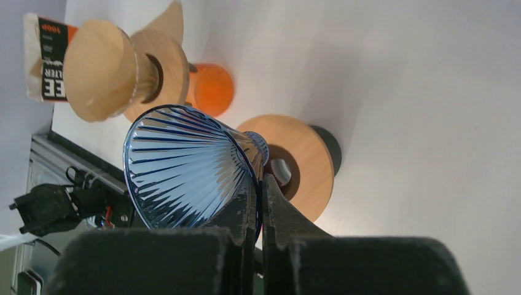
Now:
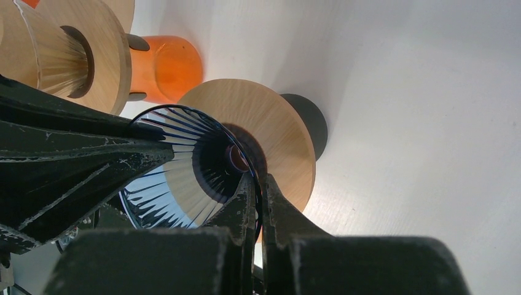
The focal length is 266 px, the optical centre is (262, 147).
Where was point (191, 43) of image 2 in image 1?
[225, 69]
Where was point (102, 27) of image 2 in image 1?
[172, 54]
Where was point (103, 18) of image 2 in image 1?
[174, 48]
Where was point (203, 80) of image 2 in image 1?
[233, 98]
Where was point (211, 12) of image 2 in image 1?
[242, 47]
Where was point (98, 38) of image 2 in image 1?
[168, 61]
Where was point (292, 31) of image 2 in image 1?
[304, 61]
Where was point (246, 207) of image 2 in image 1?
on the gripper
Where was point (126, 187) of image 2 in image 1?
moved
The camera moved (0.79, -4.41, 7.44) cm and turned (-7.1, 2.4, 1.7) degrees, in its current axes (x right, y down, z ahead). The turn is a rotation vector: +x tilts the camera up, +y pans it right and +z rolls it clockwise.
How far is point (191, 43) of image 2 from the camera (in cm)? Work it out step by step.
Same point in image 1: (225, 69)
Lens distortion: small
Corrected for the turn = (225, 69) rotated by (7.1, -2.4, -1.7) degrees = (209, 32)
Parallax in x = 209 - 191 = 18 px
Pixels from centre = 209 - 262 = -53 px
Depth = (focal length * move right - pixels from centre * move ahead) / parallax = (266 * 0.79 - (-53) * 7.44) / 18 = (210.14 - (-394.32)) / 18 = 604.46 / 18 = 33.6 cm
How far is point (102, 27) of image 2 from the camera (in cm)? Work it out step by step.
Same point in image 1: (172, 54)
Lens distortion: small
Corrected for the turn = (172, 54) rotated by (7.1, -2.4, -1.7) degrees = (151, 16)
Parallax in x = 151 - 102 = 49 px
Pixels from centre = 151 - 262 = -111 px
Depth = (focal length * move right - pixels from centre * move ahead) / parallax = (266 * 0.79 - (-111) * 7.44) / 49 = (210.14 - (-825.84)) / 49 = 1035.98 / 49 = 21.1 cm
